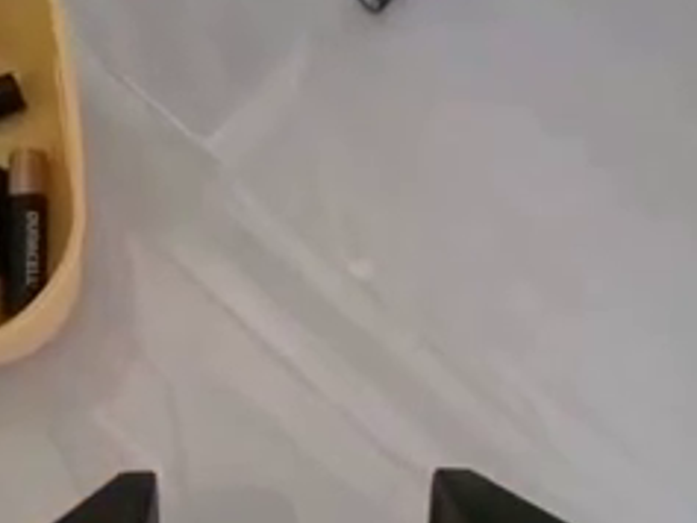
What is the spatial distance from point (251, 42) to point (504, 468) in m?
0.132

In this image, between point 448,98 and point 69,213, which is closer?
point 69,213

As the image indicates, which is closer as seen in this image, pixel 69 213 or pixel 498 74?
pixel 69 213

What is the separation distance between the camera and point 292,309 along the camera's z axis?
0.248m

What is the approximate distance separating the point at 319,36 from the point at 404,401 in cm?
10.3

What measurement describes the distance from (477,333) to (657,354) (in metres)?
0.046

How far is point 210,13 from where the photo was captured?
0.883ft

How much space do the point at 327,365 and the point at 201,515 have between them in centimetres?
5.0

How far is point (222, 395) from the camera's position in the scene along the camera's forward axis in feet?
0.784

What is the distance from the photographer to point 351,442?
0.240m

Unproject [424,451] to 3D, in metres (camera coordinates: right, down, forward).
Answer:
(0.019, 0.048, 0.241)

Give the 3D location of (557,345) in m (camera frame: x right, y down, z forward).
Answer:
(0.053, 0.022, 0.254)

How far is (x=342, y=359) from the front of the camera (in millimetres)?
246

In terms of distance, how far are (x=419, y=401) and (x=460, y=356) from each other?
0.016 meters

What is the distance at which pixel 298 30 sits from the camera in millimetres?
271

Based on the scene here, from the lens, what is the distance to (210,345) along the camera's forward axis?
0.795 feet

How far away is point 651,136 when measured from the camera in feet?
0.898

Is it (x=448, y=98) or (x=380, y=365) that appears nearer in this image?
(x=380, y=365)

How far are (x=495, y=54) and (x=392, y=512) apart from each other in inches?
5.02

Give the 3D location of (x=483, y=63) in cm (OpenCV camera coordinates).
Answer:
(3.5, -5.3, 27.4)

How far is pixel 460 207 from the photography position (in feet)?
0.857
